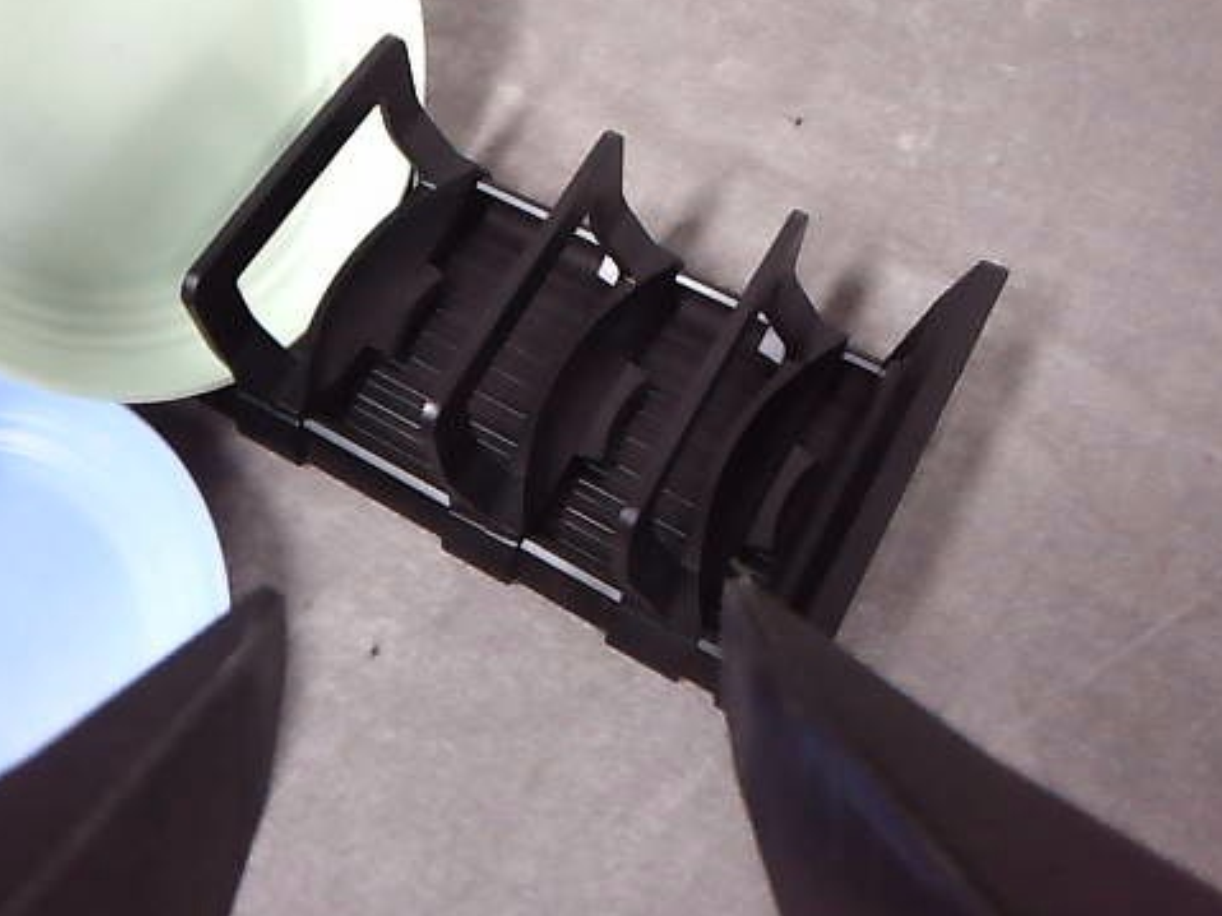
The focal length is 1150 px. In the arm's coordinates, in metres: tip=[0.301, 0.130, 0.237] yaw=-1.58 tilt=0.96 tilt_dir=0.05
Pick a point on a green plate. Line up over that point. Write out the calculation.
Green plate: pixel (72, 44)
Where the gripper would land: (559, 911)
Error right in the image: about -0.127 m
Error up in the image: about 0.204 m
Image right, in the arm's axes = (cos(yaw), sin(yaw)) = (cos(-1.58), sin(-1.58)) = (-0.009, -1.000)
Image up, in the arm's axes = (-sin(yaw), cos(yaw)) = (1.000, -0.009)
Move = error right * image right + error up * image up = -0.127 * (-0.009, -1.000) + 0.204 * (1.000, -0.009) = (0.205, 0.125) m
Goal = tip + move = (0.301, 0.130) + (0.205, 0.125) = (0.506, 0.255) m
Distance to move = sqrt(0.205^2 + 0.125^2) = 0.240 m
Lined up before moving (within 0.02 m)? 0.240 >= 0.02, so no
